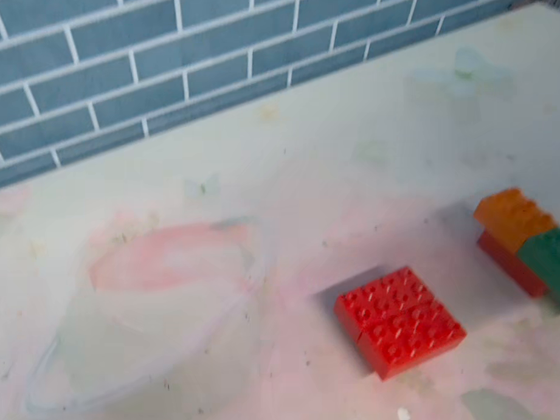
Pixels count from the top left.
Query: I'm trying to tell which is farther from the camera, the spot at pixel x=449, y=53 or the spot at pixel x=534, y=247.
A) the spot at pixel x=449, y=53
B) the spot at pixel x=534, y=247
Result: A
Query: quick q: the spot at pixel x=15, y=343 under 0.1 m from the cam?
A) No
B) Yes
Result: A
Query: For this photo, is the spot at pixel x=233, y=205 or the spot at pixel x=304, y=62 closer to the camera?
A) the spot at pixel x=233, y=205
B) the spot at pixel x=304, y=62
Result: A
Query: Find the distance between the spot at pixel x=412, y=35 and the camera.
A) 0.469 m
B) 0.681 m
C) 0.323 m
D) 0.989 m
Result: B
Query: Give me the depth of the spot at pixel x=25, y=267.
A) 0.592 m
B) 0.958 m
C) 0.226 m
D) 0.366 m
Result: D
